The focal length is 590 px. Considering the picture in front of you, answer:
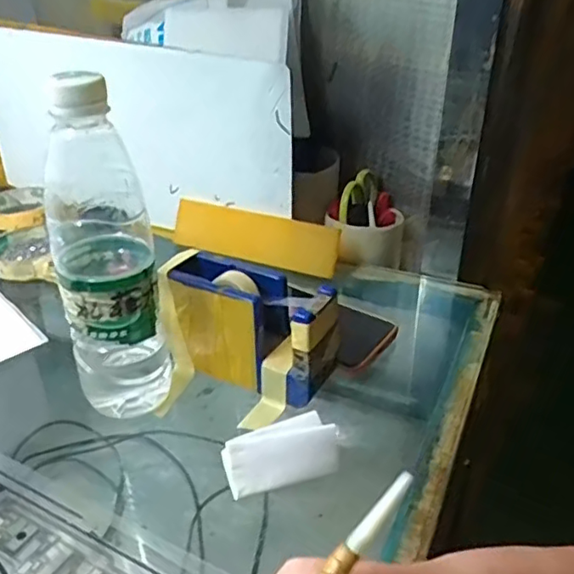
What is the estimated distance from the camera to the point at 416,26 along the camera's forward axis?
1.861ft

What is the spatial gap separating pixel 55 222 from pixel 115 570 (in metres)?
0.199

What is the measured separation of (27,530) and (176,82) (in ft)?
1.429

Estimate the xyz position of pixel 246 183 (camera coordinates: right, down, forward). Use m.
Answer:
(-0.042, -0.107, 0.615)

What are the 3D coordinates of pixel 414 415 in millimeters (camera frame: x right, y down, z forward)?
(141, 142, 657)

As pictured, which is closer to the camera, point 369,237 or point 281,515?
point 281,515

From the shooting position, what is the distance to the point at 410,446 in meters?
0.625

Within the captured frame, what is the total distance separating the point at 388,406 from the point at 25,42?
0.567m

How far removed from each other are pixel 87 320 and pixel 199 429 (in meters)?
0.299

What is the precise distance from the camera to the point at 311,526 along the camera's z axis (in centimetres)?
53.6

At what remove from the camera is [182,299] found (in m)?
0.431

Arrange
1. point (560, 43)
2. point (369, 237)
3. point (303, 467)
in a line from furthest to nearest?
point (369, 237) → point (560, 43) → point (303, 467)

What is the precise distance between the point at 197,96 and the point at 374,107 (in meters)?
0.184

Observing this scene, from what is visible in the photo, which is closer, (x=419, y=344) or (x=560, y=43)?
(x=560, y=43)

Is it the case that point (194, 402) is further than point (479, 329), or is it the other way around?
point (194, 402)

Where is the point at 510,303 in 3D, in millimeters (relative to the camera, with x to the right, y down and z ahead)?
(440, 33, 1169)

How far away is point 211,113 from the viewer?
599 mm

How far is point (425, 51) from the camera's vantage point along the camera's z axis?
57.0cm

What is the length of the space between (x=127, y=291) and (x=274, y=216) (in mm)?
269

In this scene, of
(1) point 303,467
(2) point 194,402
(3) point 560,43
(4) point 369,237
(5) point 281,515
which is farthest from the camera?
(2) point 194,402

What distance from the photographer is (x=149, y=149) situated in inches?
25.82

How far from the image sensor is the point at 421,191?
0.647m

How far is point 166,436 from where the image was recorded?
625 millimetres
